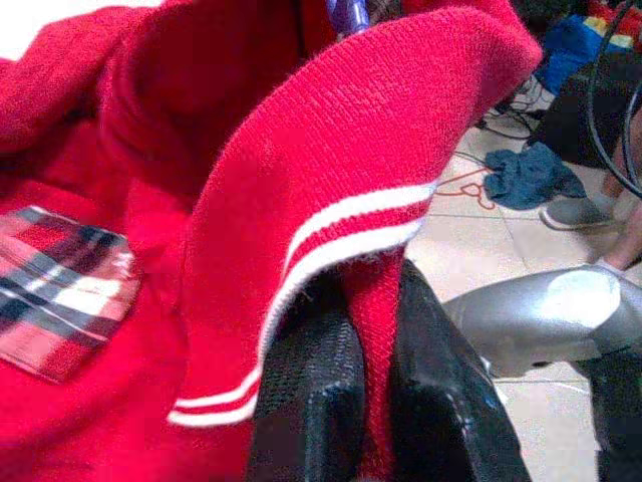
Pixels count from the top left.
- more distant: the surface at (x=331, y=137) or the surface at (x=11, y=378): The surface at (x=11, y=378)
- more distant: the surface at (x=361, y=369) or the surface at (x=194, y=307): The surface at (x=194, y=307)
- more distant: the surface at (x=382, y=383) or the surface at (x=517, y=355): The surface at (x=517, y=355)
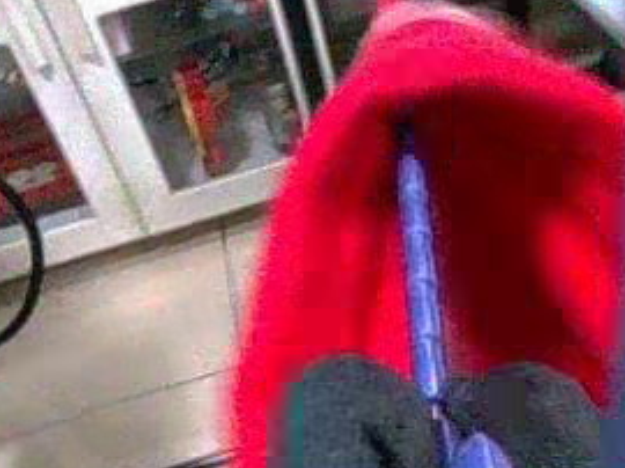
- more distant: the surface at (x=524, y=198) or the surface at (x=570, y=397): The surface at (x=524, y=198)
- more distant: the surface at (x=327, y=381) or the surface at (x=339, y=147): The surface at (x=339, y=147)
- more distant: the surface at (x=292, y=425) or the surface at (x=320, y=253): The surface at (x=320, y=253)
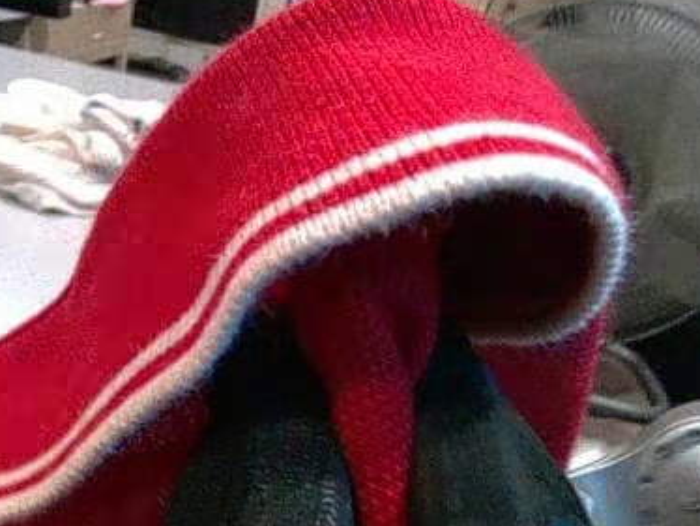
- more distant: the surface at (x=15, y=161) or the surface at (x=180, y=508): The surface at (x=15, y=161)
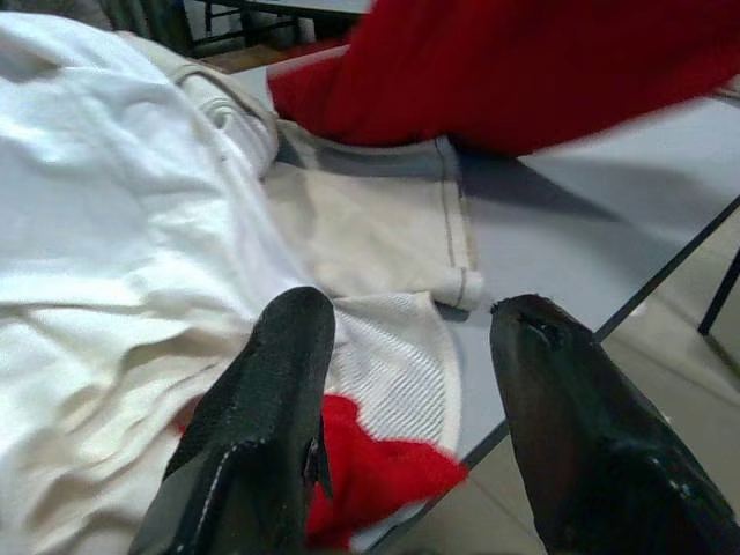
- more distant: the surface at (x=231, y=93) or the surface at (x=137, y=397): The surface at (x=231, y=93)
